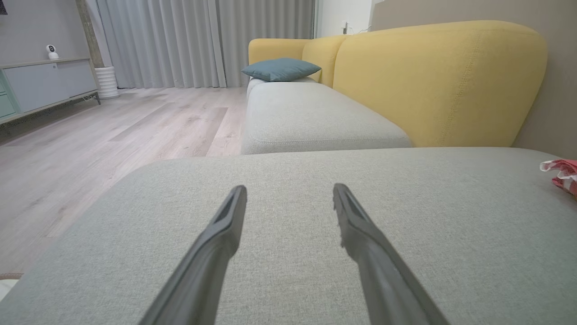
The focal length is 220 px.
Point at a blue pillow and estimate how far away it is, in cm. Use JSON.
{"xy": [285, 69], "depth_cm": 164.8}
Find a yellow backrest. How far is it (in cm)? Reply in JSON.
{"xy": [447, 77], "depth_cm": 62.5}
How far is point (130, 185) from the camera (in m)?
0.385
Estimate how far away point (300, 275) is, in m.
0.224
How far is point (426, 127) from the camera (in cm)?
71.6
